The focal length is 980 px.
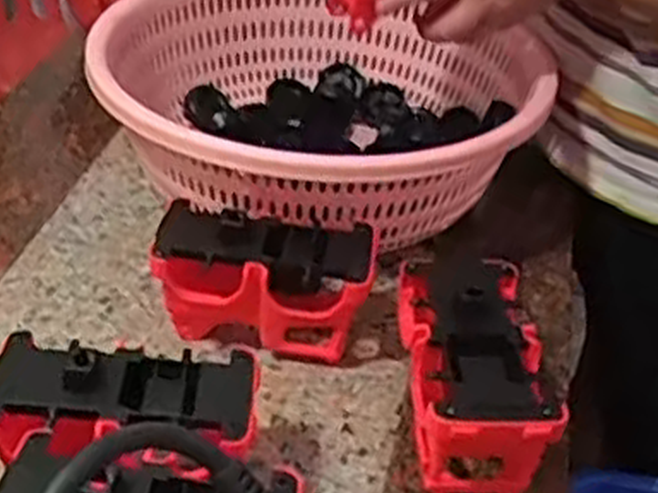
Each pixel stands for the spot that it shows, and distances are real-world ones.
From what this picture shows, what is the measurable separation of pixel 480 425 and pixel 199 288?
220 mm

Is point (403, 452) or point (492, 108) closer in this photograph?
point (403, 452)

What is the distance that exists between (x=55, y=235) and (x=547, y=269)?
41.9 cm

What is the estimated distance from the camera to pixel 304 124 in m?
0.974

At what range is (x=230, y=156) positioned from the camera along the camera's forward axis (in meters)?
0.700

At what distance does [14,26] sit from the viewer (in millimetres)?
2013

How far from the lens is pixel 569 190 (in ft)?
3.079

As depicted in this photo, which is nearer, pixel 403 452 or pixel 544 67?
pixel 403 452

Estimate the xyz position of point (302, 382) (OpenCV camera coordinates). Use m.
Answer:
(-0.019, 0.098, 0.706)

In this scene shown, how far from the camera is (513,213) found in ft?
3.173

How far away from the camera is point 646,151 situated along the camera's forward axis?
0.821m

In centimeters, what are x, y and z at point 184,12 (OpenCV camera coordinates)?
(-13.9, -22.4, 93.5)

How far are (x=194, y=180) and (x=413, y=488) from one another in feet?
0.953

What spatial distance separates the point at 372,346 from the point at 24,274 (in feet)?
0.943

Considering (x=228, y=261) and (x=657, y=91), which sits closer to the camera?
(x=228, y=261)

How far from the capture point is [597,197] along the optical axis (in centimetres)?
89.9

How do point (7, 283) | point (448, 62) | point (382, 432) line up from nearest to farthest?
point (382, 432), point (7, 283), point (448, 62)

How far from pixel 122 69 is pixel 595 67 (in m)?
0.427

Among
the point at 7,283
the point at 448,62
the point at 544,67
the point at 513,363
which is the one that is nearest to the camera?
the point at 513,363

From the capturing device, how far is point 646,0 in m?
0.723

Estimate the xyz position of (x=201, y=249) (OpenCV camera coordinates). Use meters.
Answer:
(-0.089, 0.002, 0.680)

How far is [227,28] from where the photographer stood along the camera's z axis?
0.967m

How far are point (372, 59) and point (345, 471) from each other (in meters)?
0.517
